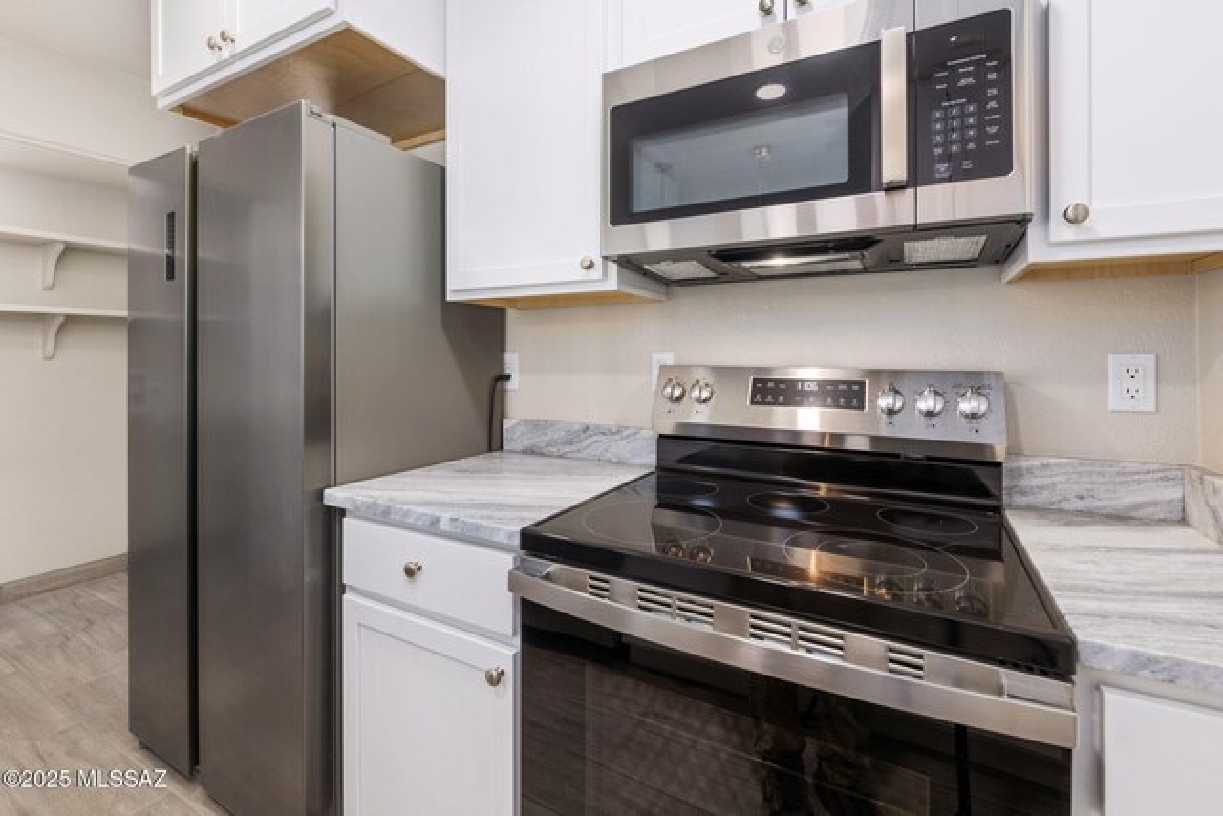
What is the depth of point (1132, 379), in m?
1.159
